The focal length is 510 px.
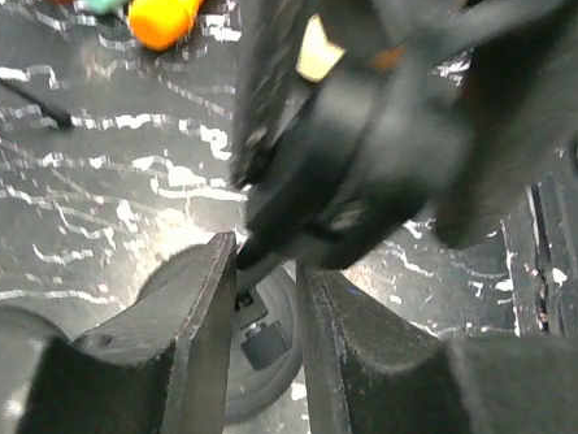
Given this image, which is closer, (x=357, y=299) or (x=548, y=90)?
(x=548, y=90)

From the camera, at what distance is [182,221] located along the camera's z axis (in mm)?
367

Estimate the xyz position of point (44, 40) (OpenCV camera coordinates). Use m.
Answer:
(-0.205, -0.147, 0.410)

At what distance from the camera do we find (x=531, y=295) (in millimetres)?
388

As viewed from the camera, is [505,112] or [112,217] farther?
[112,217]

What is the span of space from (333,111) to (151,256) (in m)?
0.311

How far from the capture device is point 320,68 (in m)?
0.417

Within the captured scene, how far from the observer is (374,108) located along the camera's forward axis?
6.2 cm

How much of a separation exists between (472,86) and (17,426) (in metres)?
0.073

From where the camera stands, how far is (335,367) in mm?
76

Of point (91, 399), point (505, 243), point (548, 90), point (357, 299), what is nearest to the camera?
point (91, 399)

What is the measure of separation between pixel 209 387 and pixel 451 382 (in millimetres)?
66

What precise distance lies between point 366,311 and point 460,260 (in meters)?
0.317

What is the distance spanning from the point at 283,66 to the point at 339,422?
49 millimetres

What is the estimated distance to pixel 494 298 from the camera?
379 mm

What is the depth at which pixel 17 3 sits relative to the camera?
421mm

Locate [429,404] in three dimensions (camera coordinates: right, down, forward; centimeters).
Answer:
(1.2, 1.6, 4.5)

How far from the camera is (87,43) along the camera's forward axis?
0.415 m

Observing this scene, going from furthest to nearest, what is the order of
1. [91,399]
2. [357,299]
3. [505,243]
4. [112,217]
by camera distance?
[505,243] → [112,217] → [357,299] → [91,399]

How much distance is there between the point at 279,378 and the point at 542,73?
298mm

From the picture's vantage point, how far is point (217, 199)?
1.237 ft

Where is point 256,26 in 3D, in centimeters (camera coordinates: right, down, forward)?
(-0.4, -2.4, 6.3)

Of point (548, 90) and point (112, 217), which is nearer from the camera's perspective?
point (548, 90)
